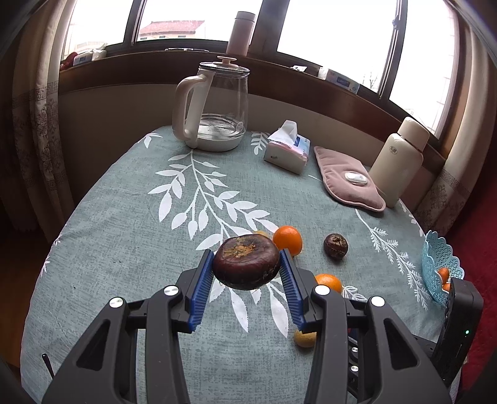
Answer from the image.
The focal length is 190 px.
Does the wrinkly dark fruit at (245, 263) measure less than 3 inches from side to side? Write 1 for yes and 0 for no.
1
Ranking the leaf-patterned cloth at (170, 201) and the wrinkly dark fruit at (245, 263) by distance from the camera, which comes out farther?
The leaf-patterned cloth
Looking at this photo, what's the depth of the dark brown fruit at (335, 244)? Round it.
Around 10 inches
